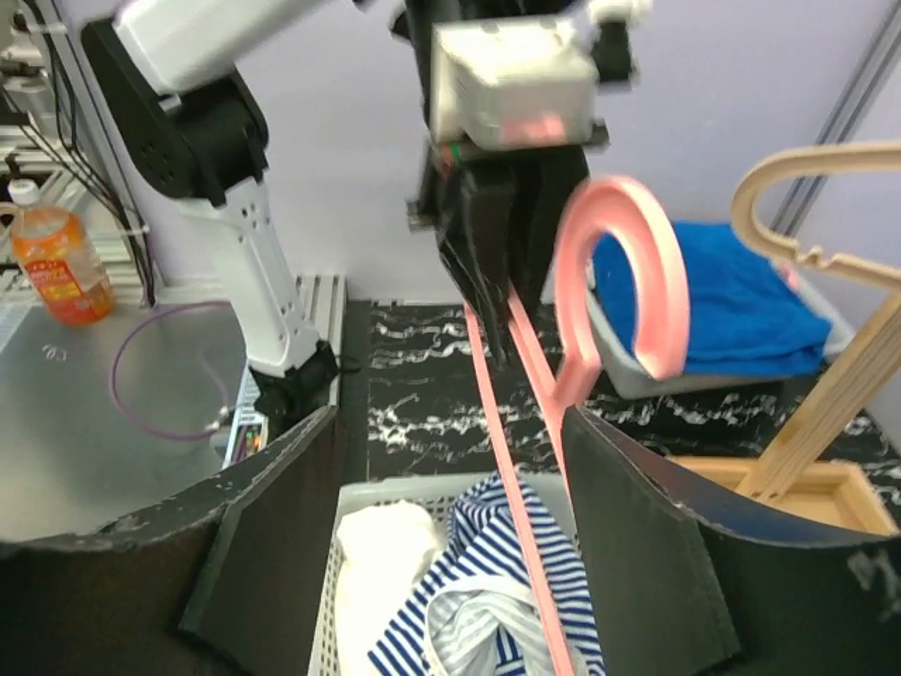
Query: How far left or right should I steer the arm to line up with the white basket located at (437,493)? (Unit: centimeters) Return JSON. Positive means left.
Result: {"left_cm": 1.6}
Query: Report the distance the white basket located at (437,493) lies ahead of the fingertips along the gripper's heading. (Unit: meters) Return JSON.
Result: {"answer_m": 0.152}
